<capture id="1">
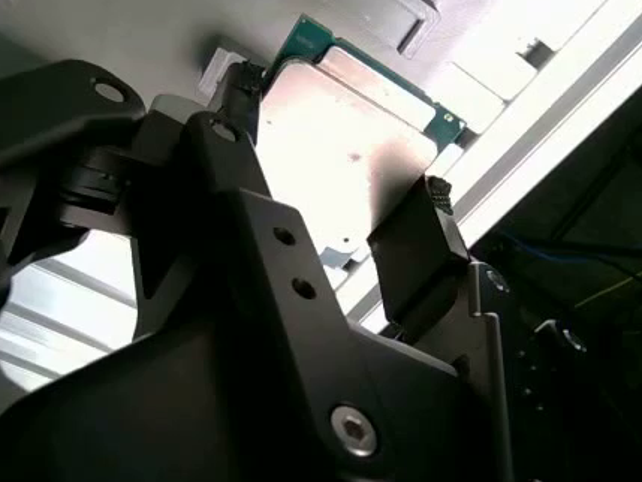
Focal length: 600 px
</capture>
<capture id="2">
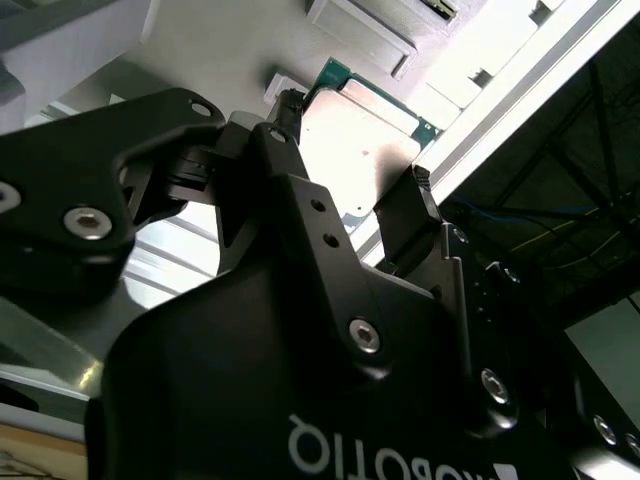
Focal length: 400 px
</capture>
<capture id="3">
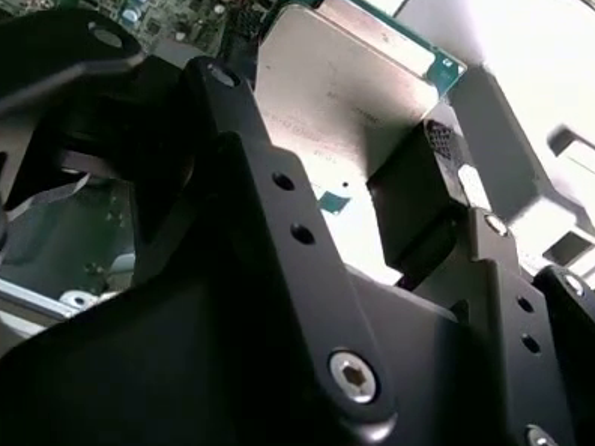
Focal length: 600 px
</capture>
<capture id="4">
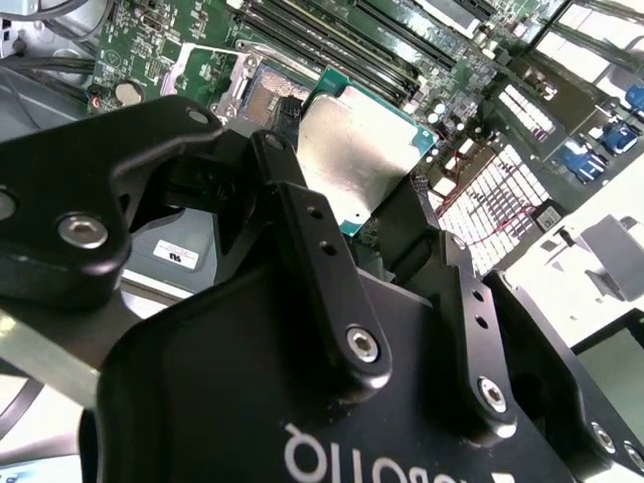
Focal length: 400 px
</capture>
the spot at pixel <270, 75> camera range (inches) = 12.3
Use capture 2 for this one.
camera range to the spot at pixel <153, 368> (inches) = 2.3
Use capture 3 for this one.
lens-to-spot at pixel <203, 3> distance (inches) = 13.3
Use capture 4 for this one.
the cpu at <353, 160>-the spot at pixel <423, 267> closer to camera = spot at pixel <423, 267>
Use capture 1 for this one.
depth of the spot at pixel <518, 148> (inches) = 10.0
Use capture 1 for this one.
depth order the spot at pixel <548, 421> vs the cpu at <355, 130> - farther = cpu at <355, 130>
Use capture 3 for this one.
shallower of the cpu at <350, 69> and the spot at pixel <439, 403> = spot at pixel <439, 403>
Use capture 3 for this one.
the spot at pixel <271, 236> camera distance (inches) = 3.1
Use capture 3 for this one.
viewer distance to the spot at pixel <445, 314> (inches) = 4.0
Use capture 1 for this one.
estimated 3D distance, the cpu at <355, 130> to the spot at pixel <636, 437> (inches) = 3.6
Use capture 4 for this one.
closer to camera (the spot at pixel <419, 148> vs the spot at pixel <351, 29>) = spot at pixel <419, 148>
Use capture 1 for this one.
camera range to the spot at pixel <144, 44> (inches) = 8.6
